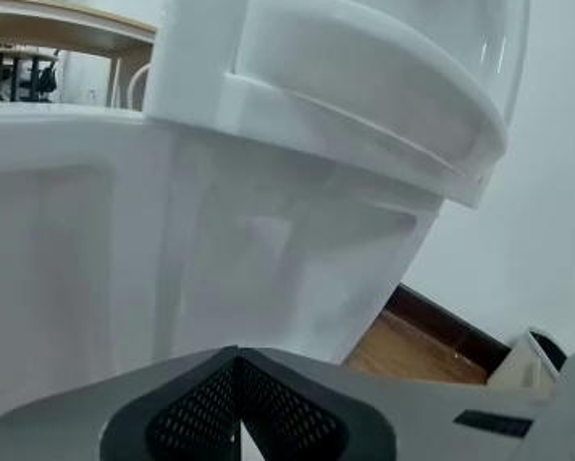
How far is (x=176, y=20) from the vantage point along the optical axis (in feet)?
0.195

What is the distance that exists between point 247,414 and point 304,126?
0.404 feet

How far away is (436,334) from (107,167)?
894 millimetres

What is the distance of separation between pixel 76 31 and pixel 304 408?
1.491 m

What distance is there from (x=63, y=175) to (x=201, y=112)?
0.175 ft

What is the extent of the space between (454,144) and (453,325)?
759 mm

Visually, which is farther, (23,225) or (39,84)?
(39,84)

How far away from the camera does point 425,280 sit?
0.710 metres

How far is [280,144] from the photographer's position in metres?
0.094

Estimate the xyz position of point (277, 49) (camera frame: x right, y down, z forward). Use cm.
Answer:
(-0.2, -6.2, 7.2)

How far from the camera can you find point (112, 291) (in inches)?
4.02

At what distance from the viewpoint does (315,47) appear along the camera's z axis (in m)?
0.072

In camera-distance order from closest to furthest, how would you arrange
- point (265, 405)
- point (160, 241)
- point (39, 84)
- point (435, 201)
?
point (265, 405), point (160, 241), point (435, 201), point (39, 84)

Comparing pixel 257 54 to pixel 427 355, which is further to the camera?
pixel 427 355

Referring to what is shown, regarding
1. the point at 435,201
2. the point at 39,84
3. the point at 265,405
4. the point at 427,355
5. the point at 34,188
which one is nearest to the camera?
the point at 34,188

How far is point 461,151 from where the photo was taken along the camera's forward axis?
0.137 meters

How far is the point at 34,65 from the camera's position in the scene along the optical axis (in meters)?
1.631

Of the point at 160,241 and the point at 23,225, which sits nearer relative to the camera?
the point at 23,225

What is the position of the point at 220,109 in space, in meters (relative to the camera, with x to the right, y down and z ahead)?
(-0.023, -0.044, 0.079)

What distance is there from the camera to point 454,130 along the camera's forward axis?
11.2 centimetres

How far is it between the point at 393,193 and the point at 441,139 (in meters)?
0.086

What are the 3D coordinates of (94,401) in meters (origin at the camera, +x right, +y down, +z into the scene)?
(-0.057, 0.055, 0.052)

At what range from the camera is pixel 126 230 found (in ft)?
0.309
